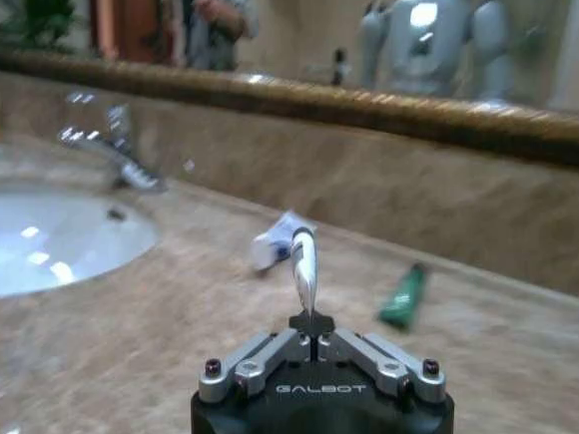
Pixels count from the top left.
viewer distance to the spot at 0,85	919 mm
dist the spot at 0,85 to the spot at 10,370	989 mm
the spot at 404,143 camera depth	493 mm
the spot at 26,362 distance to camera	241 mm
the spot at 10,370 camera depth	234 mm
the spot at 151,333 depth (from camera)	285 mm
Euclidean distance the spot at 264,261 to the spot at 404,143	261 mm
